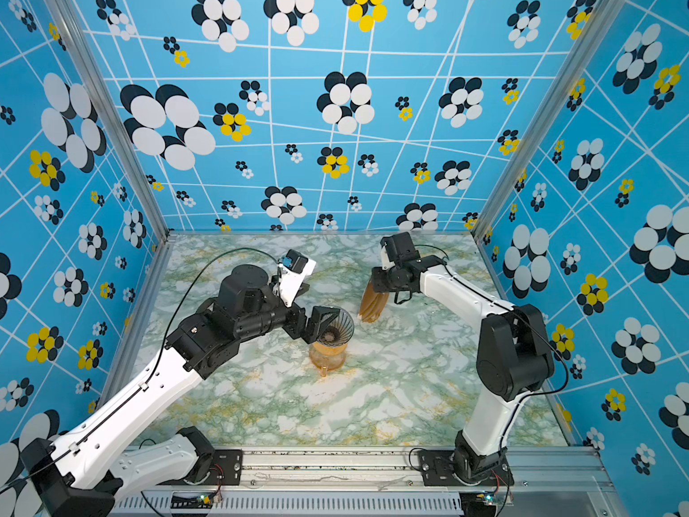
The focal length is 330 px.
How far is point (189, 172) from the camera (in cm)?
107.2
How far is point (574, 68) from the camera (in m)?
0.80
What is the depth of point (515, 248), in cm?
106.2
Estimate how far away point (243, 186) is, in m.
1.09
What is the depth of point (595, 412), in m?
0.75
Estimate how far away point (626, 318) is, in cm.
70.1
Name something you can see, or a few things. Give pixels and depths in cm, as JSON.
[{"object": "orange glass coffee carafe", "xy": [329, 362], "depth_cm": 90.4}]
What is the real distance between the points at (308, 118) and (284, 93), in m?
0.10
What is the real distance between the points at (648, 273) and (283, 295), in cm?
73.4
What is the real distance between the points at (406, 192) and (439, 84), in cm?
35.5
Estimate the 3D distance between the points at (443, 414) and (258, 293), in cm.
63.6
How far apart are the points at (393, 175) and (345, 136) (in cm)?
22.5
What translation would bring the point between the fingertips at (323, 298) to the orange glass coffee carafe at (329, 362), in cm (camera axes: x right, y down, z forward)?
3.3, 20.4, 25.1
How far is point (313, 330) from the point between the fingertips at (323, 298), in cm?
10.4
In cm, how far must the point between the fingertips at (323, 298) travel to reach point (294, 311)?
10.7
